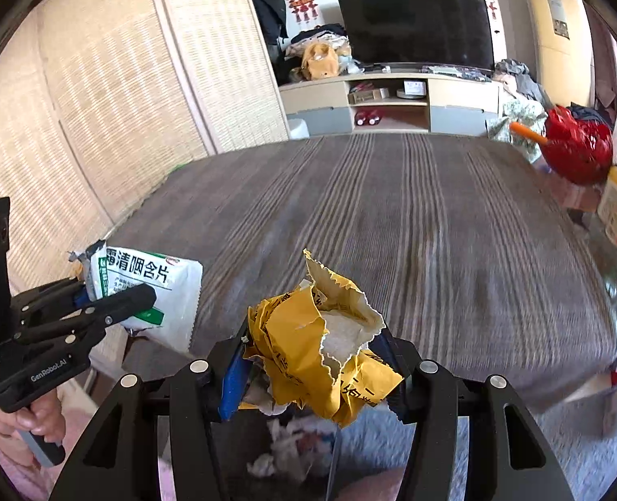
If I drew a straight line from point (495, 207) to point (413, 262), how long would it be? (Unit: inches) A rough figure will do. 7 inches
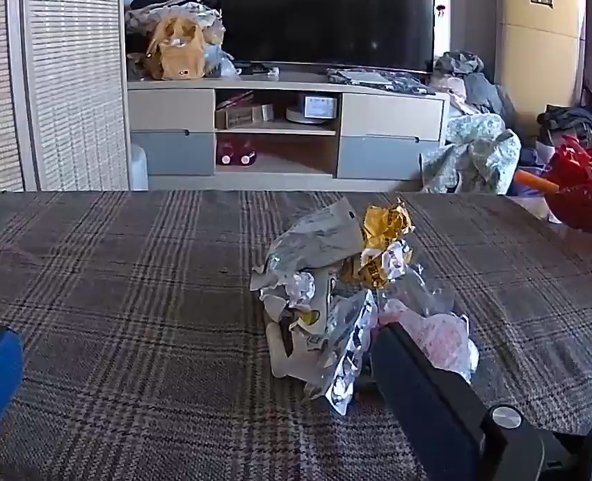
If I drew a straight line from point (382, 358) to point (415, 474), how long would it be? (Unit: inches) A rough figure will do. 8 inches
